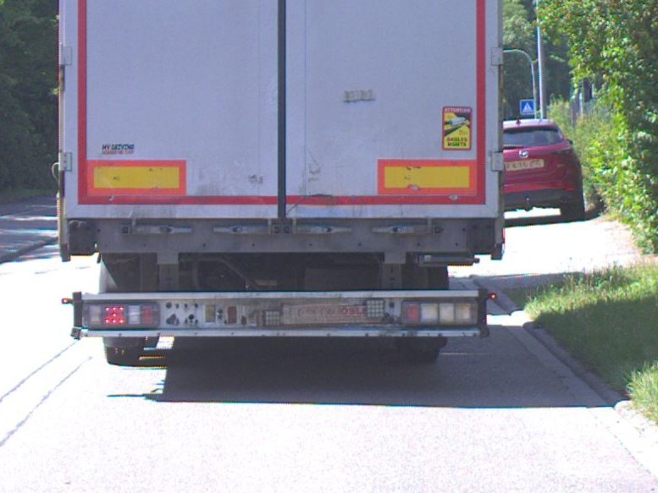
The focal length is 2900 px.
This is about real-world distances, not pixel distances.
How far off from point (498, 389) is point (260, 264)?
9.19 feet

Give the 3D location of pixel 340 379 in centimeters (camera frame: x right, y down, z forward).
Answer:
(7, 82, 1804)

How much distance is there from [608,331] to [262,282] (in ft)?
8.39

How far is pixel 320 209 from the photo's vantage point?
16180 millimetres

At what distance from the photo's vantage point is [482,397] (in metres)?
16.6

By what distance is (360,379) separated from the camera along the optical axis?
59.2 feet

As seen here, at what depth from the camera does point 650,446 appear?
14001mm

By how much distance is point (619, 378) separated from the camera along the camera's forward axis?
17561 millimetres

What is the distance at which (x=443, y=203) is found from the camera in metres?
16.1

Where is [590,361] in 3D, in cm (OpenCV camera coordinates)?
(175, 77, 1951)

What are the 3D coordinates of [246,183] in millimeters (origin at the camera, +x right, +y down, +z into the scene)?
(-455, -345, 16115)

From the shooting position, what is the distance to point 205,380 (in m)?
18.0

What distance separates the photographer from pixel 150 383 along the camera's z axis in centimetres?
1694

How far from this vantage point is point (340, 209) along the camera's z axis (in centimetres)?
1616

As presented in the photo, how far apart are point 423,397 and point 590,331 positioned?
4.60m
